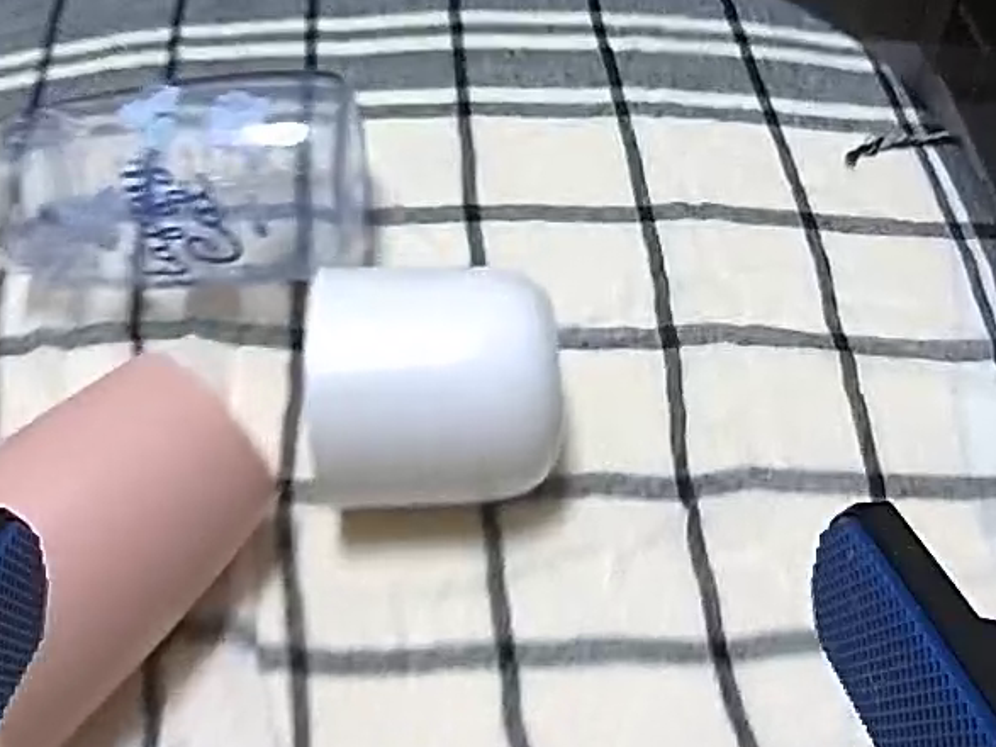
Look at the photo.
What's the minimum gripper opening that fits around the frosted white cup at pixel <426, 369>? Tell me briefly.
6.6cm, roughly.
